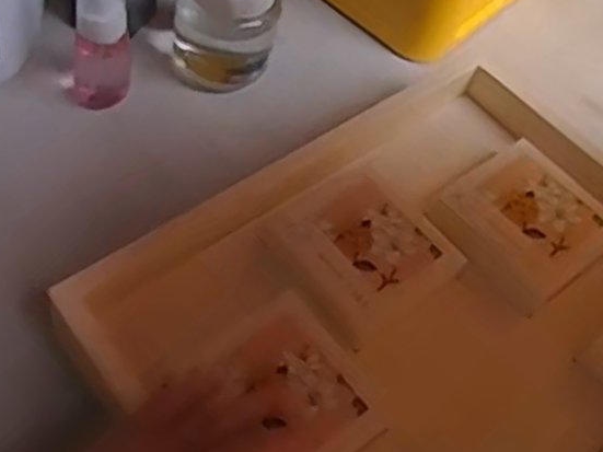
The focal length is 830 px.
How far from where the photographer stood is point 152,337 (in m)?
0.48

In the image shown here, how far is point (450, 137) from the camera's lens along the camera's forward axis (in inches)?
23.12

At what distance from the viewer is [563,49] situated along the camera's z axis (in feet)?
2.31

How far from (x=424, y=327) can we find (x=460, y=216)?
82 mm

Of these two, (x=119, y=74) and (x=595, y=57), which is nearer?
(x=119, y=74)

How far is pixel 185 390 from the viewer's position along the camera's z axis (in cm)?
42.5

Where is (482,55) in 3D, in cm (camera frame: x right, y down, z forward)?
(14.2, -13.7, 67.6)

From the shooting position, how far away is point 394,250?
0.51 metres

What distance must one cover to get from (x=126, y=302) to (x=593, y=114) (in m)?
0.40

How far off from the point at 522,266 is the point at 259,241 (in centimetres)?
15.5

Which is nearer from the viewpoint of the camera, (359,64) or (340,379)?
(340,379)

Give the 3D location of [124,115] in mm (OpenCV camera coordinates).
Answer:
(-131, -81, 600)

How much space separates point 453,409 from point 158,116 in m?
0.29

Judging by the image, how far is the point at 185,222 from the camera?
1.618 feet

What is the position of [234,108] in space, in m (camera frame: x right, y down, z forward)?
(-0.051, -0.089, 0.624)

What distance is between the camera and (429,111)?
23.06 inches

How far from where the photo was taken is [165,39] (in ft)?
2.11

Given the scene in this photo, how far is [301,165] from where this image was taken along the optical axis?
533 millimetres

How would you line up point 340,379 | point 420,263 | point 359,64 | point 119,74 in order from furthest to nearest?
1. point 359,64
2. point 119,74
3. point 420,263
4. point 340,379

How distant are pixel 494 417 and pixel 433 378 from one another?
1.37 inches

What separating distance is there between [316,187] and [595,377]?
0.19 meters

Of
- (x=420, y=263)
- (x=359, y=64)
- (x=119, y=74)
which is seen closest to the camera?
(x=420, y=263)

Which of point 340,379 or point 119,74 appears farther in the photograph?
point 119,74
